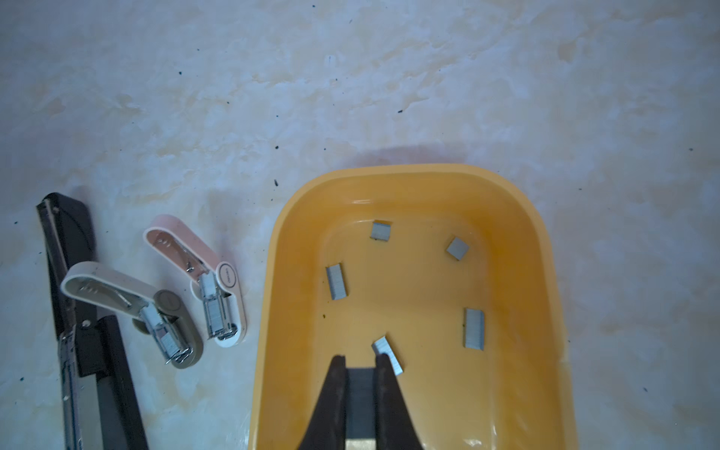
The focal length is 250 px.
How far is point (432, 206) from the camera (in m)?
0.20
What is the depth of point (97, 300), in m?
0.20
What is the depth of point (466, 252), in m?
0.20
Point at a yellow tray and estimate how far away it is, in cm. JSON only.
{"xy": [491, 399], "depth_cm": 17.7}
